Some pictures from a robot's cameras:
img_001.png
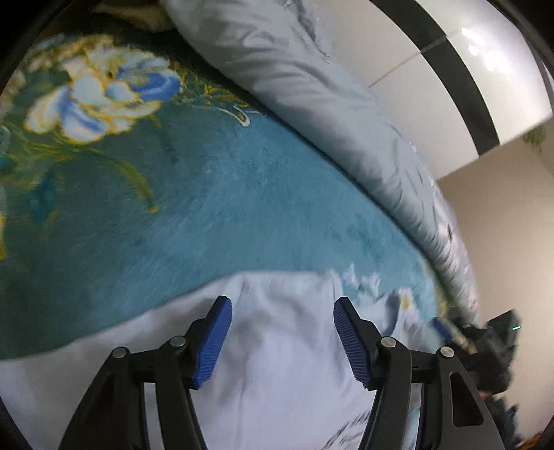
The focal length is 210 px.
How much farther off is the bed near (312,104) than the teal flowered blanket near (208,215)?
The gap is 8.7 cm.

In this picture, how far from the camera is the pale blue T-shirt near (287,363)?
The camera is 14.0 cm from the pale blue T-shirt near (287,363).

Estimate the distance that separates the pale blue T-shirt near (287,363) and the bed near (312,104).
Somewhere around 29.9 cm.

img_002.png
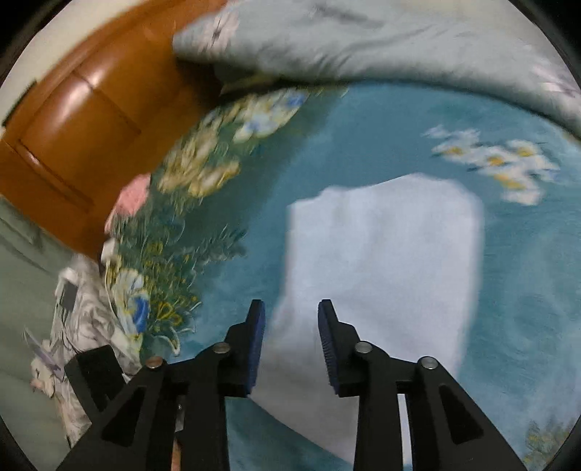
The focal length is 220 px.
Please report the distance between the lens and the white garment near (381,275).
That's 20.0 cm.

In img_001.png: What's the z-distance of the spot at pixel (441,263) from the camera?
That's 44.0 cm.

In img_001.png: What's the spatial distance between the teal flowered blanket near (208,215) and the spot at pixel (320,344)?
Approximately 13.9 cm.

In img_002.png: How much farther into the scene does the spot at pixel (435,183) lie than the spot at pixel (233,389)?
Something like 15.2 cm.

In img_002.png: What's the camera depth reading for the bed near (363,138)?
29.5 cm, roughly.

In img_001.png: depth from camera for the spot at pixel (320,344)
The camera is 16.1 cm from the spot at pixel (320,344).

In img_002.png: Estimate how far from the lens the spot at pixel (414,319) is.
Looks like 16.9 cm.

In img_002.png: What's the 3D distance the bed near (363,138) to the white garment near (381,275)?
It's about 21.8 cm.

